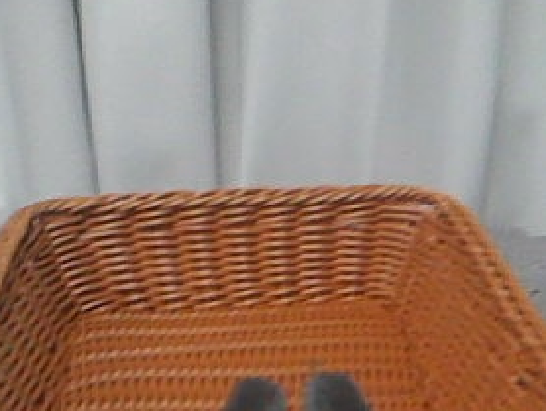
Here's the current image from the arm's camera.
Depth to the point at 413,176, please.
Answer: 0.653 m
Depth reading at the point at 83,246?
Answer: 0.518 m
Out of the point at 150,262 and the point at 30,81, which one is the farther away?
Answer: the point at 30,81
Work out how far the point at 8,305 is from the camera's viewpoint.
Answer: 0.429 m
